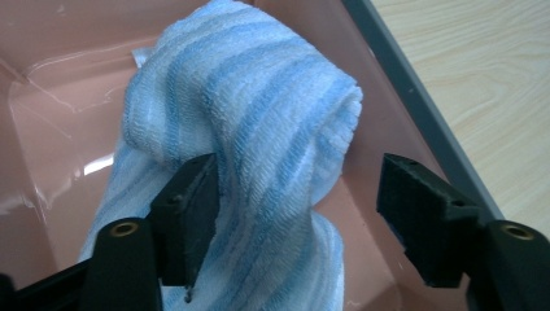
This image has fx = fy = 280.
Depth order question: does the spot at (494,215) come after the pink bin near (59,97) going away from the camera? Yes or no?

no

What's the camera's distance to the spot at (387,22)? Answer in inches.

roughly 10.4 inches

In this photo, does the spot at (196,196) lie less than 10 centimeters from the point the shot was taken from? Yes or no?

yes

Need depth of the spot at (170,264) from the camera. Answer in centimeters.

roughly 6.7 centimeters

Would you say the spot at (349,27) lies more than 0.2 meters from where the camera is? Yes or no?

no

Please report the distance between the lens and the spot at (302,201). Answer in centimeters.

roughly 8.4 centimeters

